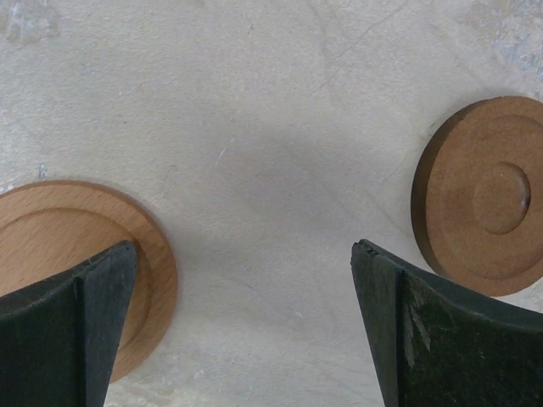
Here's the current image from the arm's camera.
Prompt: How far are the pincers' tips from the wooden coaster at pixel [498, 174]? (in cm) Round it. Just the number.
Response: 15

